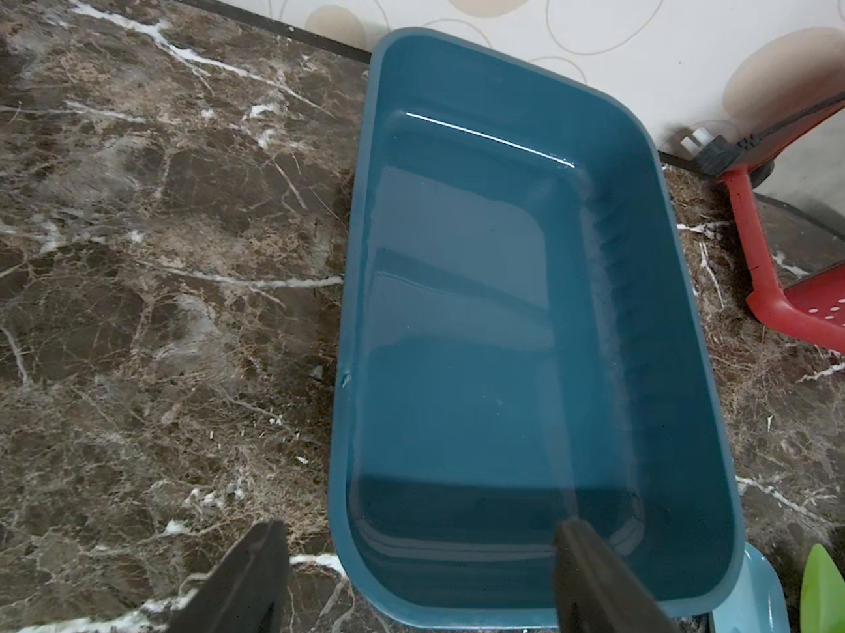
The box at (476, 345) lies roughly 23.0 centimetres from the fingertips.
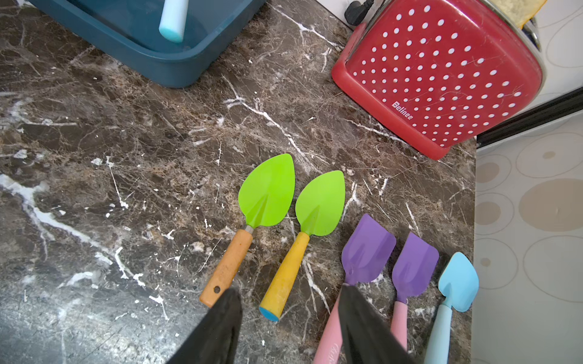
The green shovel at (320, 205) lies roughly 22.1 centimetres from the fingertips.
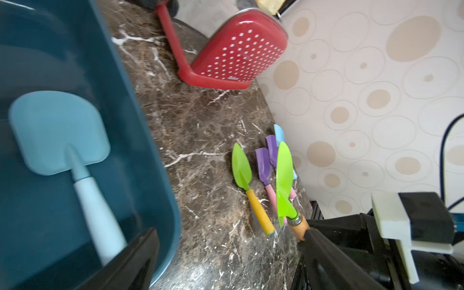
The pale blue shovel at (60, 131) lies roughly 21.9 centimetres from the fingertips.
